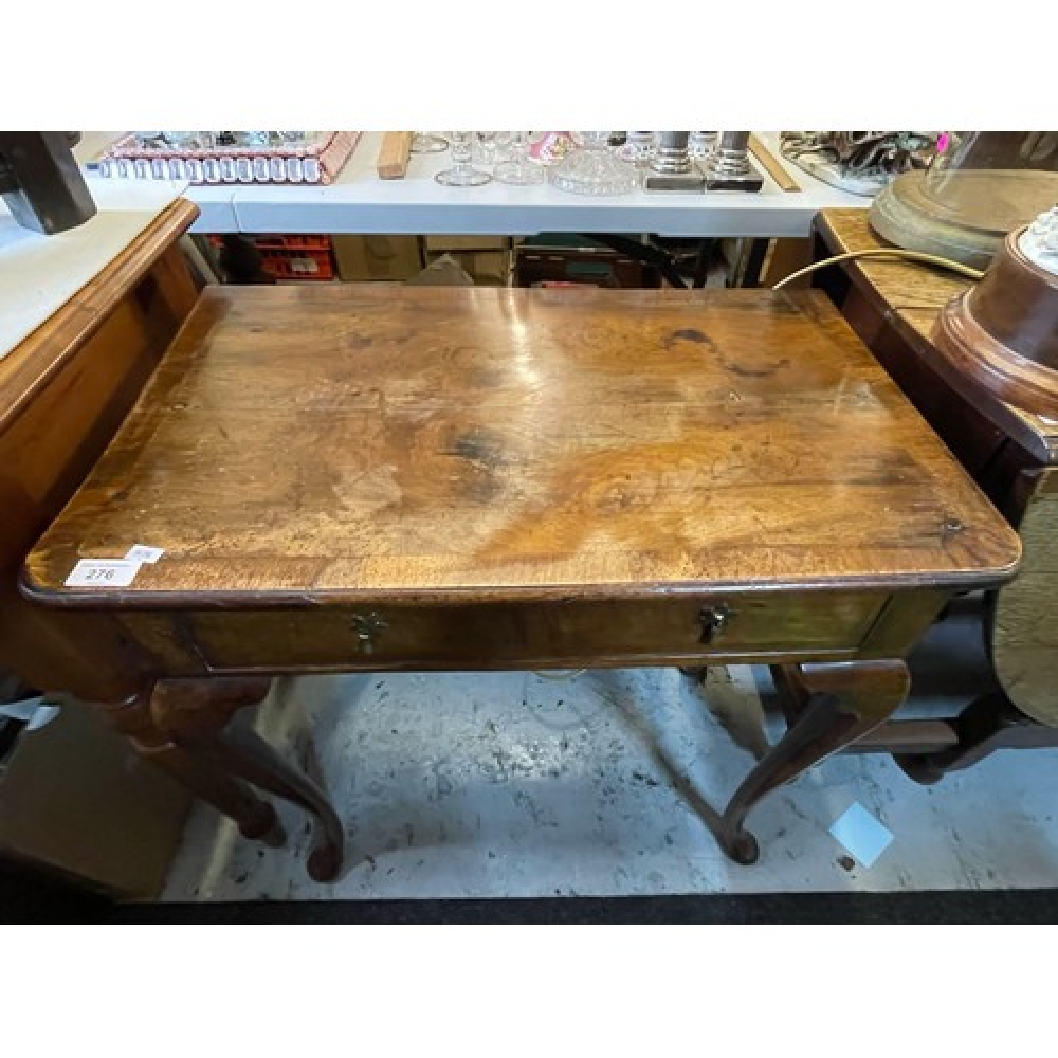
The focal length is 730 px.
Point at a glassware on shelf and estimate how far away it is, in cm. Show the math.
Location: (593, 168)
Opposite edges: (553, 166), (637, 174)
Apparent span = √((637 - 553)² + (174 - 166)²) = 84 px
True span ≈ 13.2 cm
Distance from the camera = focal length × true span / apparent span = 730 × 13.2 / 84 = 114.7 cm
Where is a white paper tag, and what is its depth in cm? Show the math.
Location: (102, 574)
Opposite edges: (66, 578), (138, 570)
Apparent span = √((138 - 66)² + (578 - 570)²) = 72 px
True span ≈ 5.3 cm
Distance from the camera = focal length × true span / apparent span = 730 × 5.3 / 72 = 53.7 cm
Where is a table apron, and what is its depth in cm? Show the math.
Location: (515, 635)
Opposite edges: (140, 642), (883, 623)
Apparent span = √((883 - 140)² + (642 - 623)²) = 743 px
True span ≈ 62.6 cm
Distance from the camera = focal length × true span / apparent span = 730 × 62.6 / 743 = 61.5 cm
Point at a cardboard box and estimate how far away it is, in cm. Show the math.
Location: (377, 257)
Opposite edges: (335, 257), (424, 259)
Apparent span = √((424 - 335)² + (259 - 257)²) = 89 px
True span ≈ 16.4 cm
Distance from the camera = focal length × true span / apparent span = 730 × 16.4 / 89 = 134.5 cm
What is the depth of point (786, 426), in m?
0.655
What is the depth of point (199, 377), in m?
0.688
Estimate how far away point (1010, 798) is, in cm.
106.9
